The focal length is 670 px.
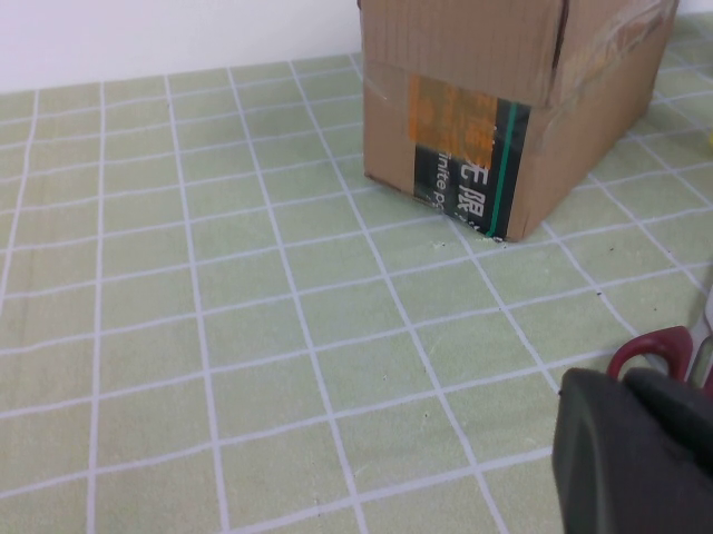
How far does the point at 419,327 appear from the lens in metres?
0.321

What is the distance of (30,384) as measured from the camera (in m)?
0.304

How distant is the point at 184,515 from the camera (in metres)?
0.253

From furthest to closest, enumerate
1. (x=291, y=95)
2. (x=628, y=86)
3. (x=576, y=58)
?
(x=291, y=95), (x=628, y=86), (x=576, y=58)

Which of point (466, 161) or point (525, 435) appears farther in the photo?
point (466, 161)

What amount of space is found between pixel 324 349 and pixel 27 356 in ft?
0.453

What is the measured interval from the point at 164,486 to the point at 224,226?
0.166m

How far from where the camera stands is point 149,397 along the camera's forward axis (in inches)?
11.63

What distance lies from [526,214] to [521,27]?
0.098 meters

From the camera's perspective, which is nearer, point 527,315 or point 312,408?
point 312,408

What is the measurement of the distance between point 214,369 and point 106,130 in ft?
0.815

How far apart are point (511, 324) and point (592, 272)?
2.31 inches

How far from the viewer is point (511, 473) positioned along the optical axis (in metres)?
0.261

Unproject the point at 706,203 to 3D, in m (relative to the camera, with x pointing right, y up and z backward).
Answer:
(0.199, 0.045, -0.384)

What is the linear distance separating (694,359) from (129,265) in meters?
0.280

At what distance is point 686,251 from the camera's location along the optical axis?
1.160 ft

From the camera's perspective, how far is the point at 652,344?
0.297 metres

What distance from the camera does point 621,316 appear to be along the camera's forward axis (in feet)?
1.054

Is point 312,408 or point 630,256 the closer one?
point 312,408

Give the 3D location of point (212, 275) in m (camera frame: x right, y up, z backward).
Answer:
(-0.074, 0.004, -0.355)

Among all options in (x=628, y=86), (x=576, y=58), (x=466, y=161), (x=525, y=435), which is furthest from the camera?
(x=628, y=86)

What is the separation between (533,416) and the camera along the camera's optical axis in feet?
0.919

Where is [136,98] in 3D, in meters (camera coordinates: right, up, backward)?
(-0.162, 0.138, -0.509)
